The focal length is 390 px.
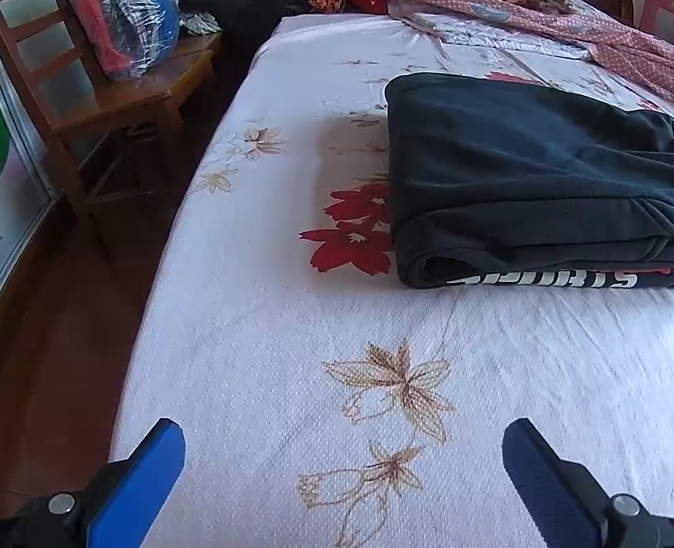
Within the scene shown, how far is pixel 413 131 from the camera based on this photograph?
0.794ft

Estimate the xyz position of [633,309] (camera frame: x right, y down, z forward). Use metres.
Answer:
(0.185, 0.017, 0.191)

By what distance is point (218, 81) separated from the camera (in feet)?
3.856

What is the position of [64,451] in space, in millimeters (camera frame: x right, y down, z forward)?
(-597, 363, 622)

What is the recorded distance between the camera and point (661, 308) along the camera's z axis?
0.190 meters

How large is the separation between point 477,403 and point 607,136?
256 mm

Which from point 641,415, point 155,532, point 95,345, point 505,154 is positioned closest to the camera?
point 155,532

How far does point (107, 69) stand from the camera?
0.809 metres

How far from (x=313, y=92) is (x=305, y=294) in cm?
33.6

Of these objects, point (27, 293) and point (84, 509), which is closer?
point (84, 509)

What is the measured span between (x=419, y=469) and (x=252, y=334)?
103 mm

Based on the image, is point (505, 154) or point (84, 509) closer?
point (84, 509)

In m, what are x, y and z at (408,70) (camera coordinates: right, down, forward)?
(0.104, -0.307, 0.519)

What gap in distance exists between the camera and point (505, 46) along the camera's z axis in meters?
0.709

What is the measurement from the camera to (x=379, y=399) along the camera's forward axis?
16.3 centimetres

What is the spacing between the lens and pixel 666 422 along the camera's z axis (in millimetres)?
137

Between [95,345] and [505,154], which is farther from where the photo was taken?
[95,345]

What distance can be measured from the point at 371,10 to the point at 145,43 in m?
0.671

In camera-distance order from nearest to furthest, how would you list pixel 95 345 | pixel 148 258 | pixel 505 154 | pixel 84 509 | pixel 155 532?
1. pixel 84 509
2. pixel 155 532
3. pixel 505 154
4. pixel 95 345
5. pixel 148 258

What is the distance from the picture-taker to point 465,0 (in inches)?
35.73

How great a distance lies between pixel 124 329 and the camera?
0.831 m

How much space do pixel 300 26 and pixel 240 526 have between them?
104.1 cm

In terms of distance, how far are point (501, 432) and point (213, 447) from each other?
0.411ft
